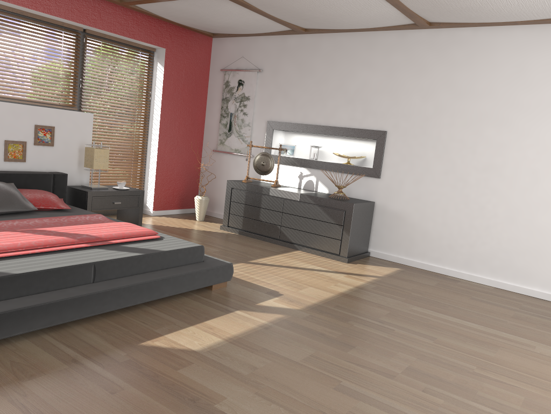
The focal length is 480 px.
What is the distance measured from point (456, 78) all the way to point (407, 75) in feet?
1.65

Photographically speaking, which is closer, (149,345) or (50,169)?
(149,345)

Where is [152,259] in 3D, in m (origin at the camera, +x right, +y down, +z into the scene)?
(-0.81, 0.34, 3.15)

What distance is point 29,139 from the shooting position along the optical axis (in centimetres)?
465

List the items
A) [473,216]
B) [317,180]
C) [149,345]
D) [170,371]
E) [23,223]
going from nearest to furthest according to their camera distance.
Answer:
[170,371] < [149,345] < [23,223] < [473,216] < [317,180]

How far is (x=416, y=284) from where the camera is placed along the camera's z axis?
4320 millimetres

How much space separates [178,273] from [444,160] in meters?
2.96

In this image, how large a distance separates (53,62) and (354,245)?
3674 mm

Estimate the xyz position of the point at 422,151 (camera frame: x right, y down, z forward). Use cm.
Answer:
(151, -57, 489)

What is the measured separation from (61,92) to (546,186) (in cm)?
494

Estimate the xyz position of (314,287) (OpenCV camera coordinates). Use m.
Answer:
(0.32, 0.65, 3.86)

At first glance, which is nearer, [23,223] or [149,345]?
[149,345]

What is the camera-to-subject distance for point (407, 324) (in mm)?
3264

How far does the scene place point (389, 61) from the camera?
506 cm

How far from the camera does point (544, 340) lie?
326cm

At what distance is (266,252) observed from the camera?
4899 millimetres

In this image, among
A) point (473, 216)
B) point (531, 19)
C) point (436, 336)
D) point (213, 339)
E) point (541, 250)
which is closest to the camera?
point (213, 339)

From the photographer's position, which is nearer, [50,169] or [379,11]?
[379,11]

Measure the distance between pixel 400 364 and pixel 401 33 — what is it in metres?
3.61

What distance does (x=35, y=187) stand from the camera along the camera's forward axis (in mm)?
4591

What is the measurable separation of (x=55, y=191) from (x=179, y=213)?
200 cm

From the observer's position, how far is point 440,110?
188 inches

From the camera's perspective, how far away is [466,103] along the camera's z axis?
15.2ft
